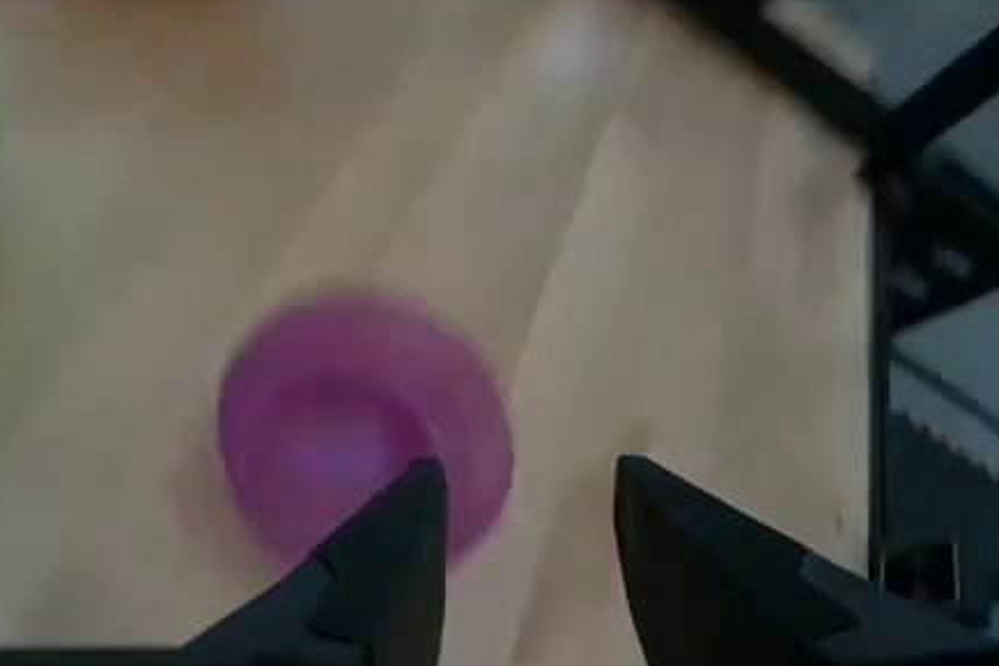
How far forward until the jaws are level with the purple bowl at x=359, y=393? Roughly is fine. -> 0.21 meters
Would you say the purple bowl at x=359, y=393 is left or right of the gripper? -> left
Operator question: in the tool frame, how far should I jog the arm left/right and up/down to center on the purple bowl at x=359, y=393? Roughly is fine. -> 0.06 meters left; 0.07 meters down
